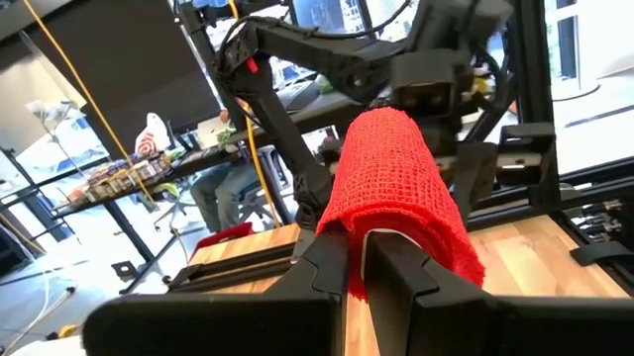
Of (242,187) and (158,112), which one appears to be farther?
(158,112)

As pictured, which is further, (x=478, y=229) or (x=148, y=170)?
(x=148, y=170)

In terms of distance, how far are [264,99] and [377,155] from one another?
0.434 metres

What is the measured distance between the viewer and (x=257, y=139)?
38.61 inches

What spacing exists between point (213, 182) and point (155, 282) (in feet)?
3.340

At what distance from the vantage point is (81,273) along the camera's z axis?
329.7cm

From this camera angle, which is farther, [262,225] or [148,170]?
[262,225]

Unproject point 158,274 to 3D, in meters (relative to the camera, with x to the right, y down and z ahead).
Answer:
(-1.373, 0.796, 2.716)

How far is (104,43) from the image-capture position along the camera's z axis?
3.073 m

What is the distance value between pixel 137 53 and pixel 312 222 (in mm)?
3346

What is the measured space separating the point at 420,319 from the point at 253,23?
482 mm

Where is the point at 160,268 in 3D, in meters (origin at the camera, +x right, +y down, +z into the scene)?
(-1.395, 0.767, 2.794)

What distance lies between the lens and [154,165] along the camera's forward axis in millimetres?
2153

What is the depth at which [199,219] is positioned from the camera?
11.013ft

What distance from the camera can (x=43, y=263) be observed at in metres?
3.758

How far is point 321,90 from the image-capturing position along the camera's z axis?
1070 millimetres

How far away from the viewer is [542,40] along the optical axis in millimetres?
400
